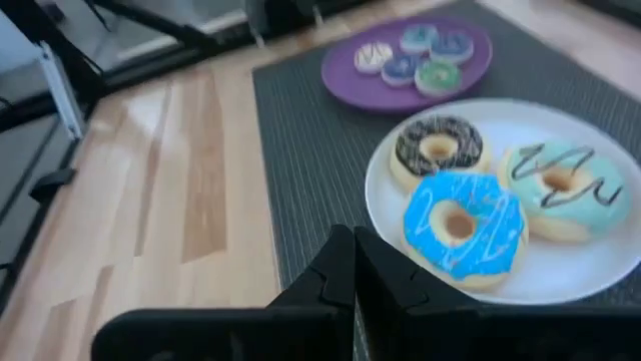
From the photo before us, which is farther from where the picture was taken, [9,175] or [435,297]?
[9,175]

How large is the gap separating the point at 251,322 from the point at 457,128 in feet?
0.939

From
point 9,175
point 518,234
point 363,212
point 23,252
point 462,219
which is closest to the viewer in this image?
point 518,234

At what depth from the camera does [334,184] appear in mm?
318

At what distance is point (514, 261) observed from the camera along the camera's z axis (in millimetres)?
203

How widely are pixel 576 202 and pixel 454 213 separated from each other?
80 mm

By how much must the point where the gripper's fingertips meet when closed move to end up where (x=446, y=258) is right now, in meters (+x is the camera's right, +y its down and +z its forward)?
(0.071, 0.031, 0.102)

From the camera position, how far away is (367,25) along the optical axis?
0.511m

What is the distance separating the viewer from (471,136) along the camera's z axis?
0.895ft

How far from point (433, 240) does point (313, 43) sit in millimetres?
403

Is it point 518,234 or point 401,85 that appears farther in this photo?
point 401,85

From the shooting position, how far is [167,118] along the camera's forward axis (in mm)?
472

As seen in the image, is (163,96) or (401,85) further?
(163,96)

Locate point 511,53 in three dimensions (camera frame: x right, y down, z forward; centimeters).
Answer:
(22.6, -15.4, 38.2)

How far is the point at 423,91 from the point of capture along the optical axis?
352 millimetres

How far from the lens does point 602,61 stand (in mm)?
340

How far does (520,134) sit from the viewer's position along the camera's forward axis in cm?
29.1

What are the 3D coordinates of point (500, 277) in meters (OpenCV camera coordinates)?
(0.113, 0.059, 0.203)

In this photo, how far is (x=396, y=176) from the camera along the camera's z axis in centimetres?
28.2

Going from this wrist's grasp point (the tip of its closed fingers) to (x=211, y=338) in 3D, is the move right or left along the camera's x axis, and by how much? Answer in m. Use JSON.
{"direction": "left", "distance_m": 0.023}

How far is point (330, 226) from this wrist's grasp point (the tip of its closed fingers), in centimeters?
18.0

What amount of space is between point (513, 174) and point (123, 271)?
0.352 meters

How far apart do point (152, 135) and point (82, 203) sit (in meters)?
0.122

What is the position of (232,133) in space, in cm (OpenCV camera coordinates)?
(-11.2, -6.2, 41.1)

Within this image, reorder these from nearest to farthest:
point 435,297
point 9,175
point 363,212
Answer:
1. point 435,297
2. point 363,212
3. point 9,175

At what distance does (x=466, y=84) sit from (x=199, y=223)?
0.308m

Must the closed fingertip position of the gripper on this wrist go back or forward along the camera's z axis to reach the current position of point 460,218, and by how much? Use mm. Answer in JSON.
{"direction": "forward", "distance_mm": 115}
